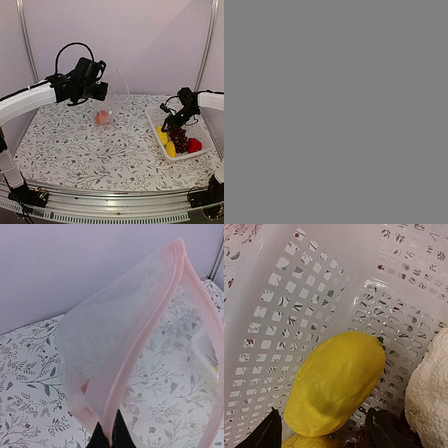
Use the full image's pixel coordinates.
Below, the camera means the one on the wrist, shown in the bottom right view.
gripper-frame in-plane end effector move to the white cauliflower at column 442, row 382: right by 71 millimeters, up by 31 millimeters
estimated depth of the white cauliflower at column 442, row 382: 73 millimeters
